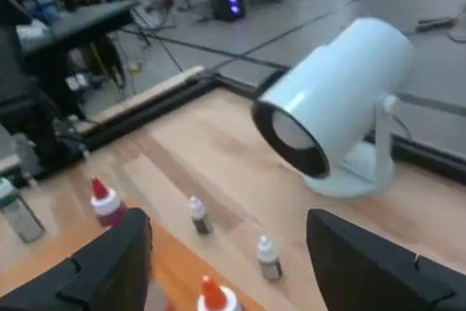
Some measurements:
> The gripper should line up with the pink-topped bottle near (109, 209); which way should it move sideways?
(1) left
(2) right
(1) left
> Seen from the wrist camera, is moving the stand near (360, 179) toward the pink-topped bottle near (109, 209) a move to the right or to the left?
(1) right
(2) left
(2) left
